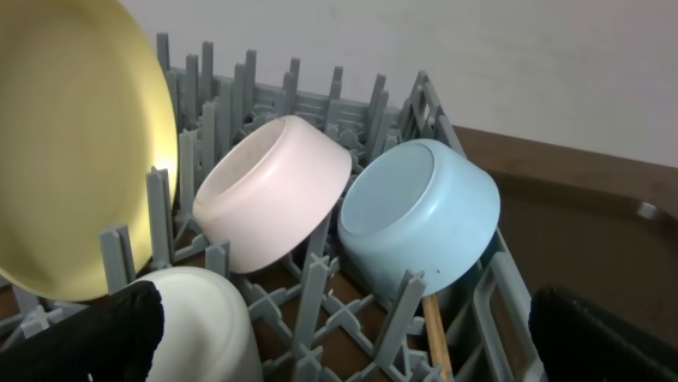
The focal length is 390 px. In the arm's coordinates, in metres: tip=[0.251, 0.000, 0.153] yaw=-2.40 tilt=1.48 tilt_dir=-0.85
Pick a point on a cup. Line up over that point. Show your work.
Cup: pixel (202, 329)
Where the gripper would land: below the picture
Offset right in the picture: about -0.041 m
Offset up in the picture: about 0.027 m
Picture right, in the arm's axes = (cos(yaw), sin(yaw)) = (cos(-2.40), sin(-2.40)) = (-0.737, -0.675)
Picture up, in the arm's axes = (-sin(yaw), cos(yaw)) = (0.675, -0.737)
Move = offset right * picture right + offset up * picture up = -0.041 * (-0.737, -0.675) + 0.027 * (0.675, -0.737) = (0.048, 0.008) m
New position = tip + move = (0.251, 0.000) + (0.048, 0.008) = (0.299, 0.008) m
Distance to move = sqrt(0.048^2 + 0.008^2) = 0.049 m
Lined up to begin with (within 0.02 m)? 0.049 >= 0.02, so no
